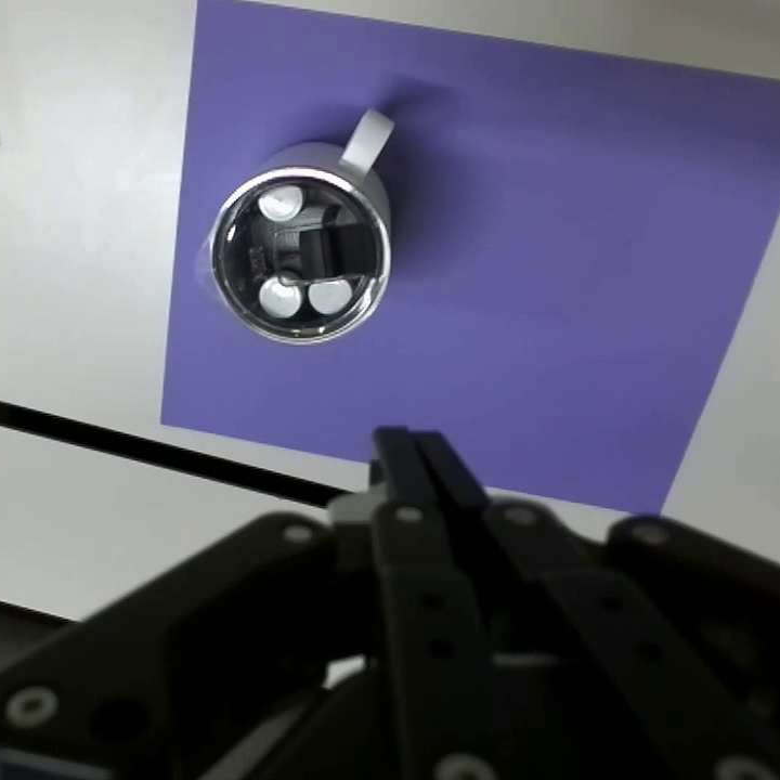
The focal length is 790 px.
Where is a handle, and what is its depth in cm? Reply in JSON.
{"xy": [376, 126], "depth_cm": 36.0}
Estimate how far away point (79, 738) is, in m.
0.083
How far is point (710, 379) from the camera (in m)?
0.471
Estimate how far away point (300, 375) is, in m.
0.506
